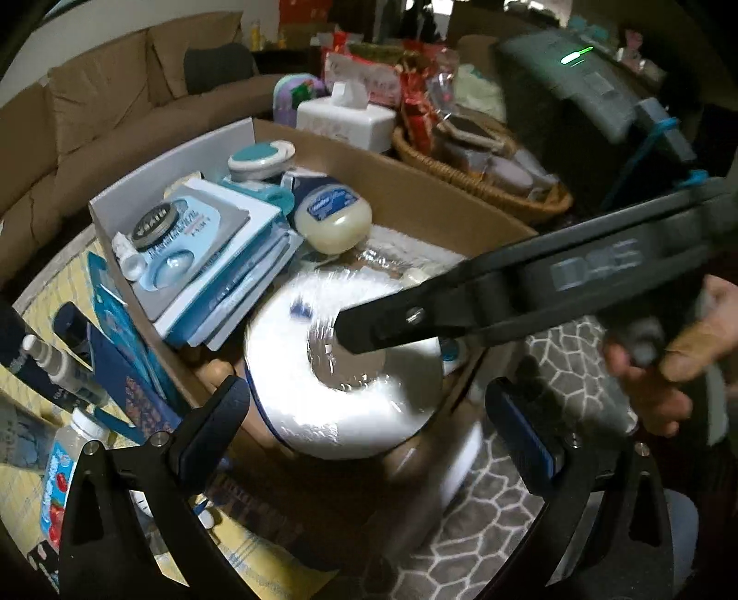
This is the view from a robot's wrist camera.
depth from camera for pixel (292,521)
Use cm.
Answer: about 12.5 centimeters
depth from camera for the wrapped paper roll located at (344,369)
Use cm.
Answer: about 12.9 centimeters
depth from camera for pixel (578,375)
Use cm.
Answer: about 24.6 centimeters
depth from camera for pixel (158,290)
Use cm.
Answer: about 18.3 centimeters
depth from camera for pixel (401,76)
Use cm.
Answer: about 36.0 centimeters
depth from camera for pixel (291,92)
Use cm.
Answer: about 48.1 centimeters
